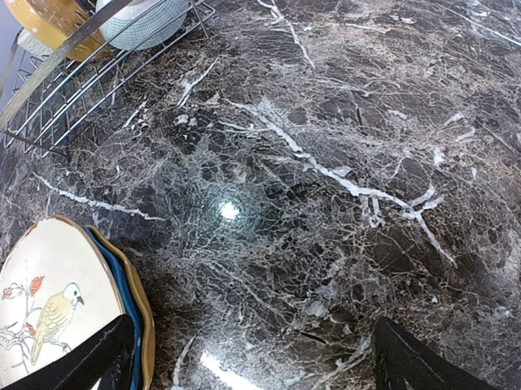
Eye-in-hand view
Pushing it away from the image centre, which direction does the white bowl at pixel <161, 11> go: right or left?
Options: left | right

left

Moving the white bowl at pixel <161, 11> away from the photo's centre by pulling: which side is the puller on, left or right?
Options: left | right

left

